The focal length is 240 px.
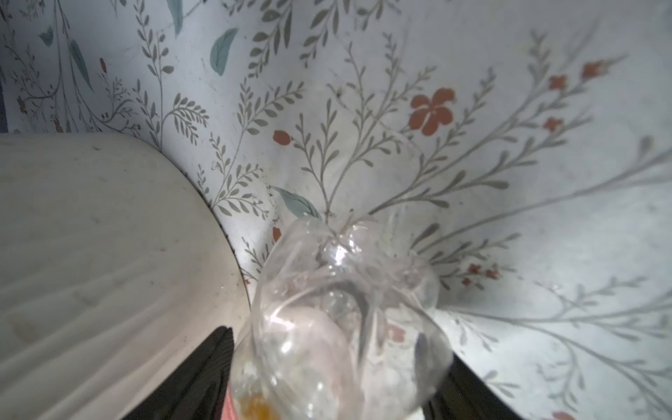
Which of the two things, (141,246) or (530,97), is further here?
(141,246)

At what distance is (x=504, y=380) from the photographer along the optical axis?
3.78 inches

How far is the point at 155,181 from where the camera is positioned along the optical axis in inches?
5.37

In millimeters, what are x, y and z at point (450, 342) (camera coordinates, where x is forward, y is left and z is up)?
(102, -55, -56)

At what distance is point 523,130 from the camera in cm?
7.1

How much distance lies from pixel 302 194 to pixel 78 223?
0.096 meters

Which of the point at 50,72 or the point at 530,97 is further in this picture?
the point at 50,72

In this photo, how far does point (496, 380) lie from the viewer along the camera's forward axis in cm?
9.8

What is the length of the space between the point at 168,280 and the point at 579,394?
174 millimetres

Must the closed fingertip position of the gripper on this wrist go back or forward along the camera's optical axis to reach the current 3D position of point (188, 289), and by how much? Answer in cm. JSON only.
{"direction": "forward", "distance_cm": 2.9}

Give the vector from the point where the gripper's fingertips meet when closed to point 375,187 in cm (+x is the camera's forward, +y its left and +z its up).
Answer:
(0.3, -2.2, 5.7)

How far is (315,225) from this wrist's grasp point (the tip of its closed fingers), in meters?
0.046

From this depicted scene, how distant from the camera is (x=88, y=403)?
0.086 meters

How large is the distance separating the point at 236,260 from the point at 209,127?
0.079 meters

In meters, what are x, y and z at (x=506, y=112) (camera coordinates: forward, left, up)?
(0.071, -0.055, 0.026)

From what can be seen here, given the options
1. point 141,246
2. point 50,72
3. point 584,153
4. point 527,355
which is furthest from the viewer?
point 50,72

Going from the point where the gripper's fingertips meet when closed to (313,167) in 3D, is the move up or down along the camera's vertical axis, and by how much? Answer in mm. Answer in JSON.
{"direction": "up", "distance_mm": 67}

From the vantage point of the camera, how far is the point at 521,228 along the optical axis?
0.078 meters

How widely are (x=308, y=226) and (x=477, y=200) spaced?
0.072m

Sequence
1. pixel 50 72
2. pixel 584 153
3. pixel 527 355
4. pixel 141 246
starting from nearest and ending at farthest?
pixel 584 153, pixel 527 355, pixel 141 246, pixel 50 72

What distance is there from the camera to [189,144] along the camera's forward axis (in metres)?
0.142

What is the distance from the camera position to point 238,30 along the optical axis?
10.5 cm

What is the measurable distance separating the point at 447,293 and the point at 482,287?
0.041 ft

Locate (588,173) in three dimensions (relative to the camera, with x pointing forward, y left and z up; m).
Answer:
(0.067, -0.075, 0.008)

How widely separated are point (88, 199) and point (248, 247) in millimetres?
77

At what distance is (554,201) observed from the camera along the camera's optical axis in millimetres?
72

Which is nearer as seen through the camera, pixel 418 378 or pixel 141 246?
pixel 418 378
